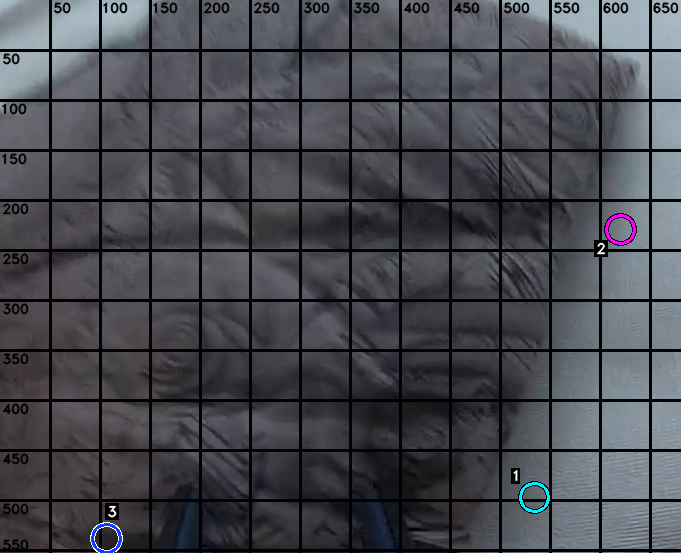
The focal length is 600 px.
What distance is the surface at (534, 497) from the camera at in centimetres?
13.2 cm
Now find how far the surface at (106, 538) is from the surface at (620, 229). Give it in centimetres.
15.8 cm
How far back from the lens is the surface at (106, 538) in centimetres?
13.8 cm
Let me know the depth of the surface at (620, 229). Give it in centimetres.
14.7 cm
